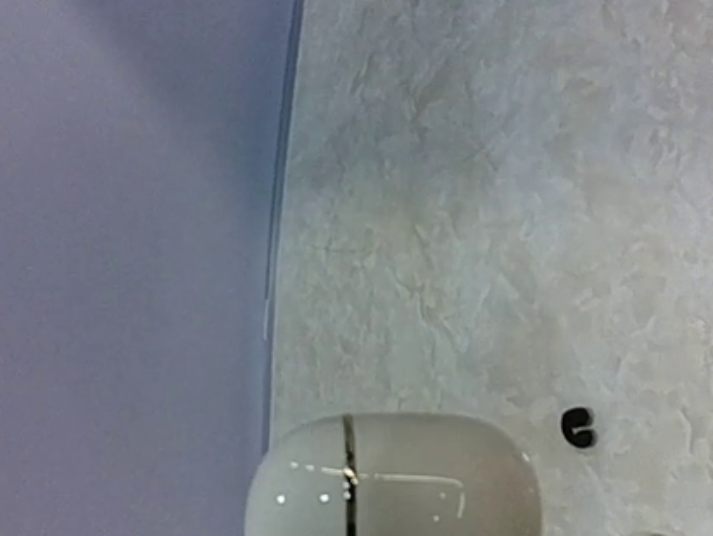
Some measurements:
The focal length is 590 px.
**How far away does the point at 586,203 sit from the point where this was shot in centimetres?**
approx. 36.2 centimetres

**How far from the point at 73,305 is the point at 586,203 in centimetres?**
approx. 46.0 centimetres

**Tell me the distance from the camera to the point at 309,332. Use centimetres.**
approx. 57.9 centimetres

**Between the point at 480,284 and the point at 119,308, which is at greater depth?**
the point at 119,308

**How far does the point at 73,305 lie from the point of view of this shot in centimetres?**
approx. 52.5 centimetres

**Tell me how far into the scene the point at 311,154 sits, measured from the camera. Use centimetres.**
approx. 60.2 centimetres

